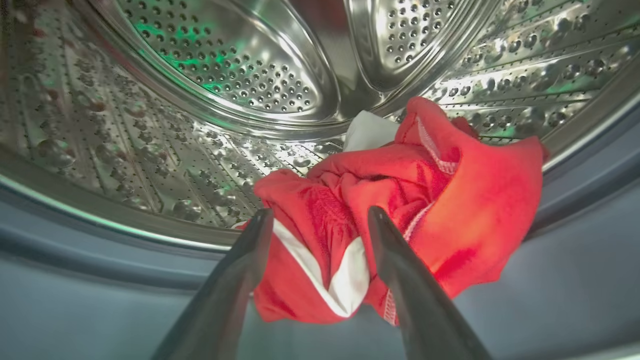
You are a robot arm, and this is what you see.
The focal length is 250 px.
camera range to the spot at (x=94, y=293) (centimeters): 13
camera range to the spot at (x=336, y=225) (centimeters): 14
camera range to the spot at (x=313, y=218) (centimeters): 15
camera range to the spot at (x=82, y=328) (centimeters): 11
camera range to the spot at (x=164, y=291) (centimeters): 15
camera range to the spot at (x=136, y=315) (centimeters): 13
